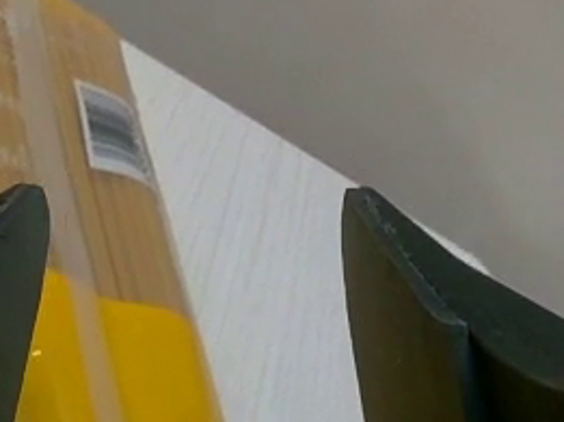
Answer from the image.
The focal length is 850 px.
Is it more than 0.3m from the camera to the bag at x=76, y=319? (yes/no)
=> No
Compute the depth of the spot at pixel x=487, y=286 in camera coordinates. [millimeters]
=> 101mm
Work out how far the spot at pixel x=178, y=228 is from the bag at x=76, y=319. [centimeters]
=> 10.3cm
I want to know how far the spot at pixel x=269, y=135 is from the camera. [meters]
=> 0.357m
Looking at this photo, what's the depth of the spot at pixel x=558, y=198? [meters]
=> 0.392m
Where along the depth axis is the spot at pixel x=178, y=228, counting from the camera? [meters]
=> 0.281m
